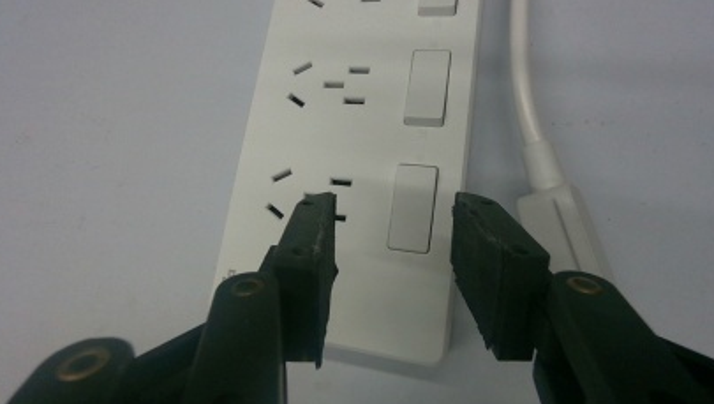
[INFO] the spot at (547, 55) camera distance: 15.5 cm
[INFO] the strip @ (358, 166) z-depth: 13.7 cm
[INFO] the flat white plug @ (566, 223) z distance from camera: 10.8 cm
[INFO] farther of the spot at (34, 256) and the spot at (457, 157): the spot at (34, 256)
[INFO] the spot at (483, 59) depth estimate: 16.0 cm
